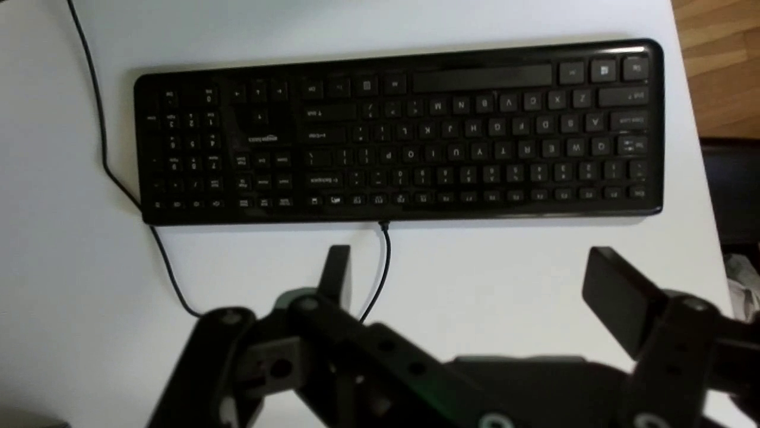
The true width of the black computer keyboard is 14 centimetres.
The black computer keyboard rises 2 centimetres from the table.
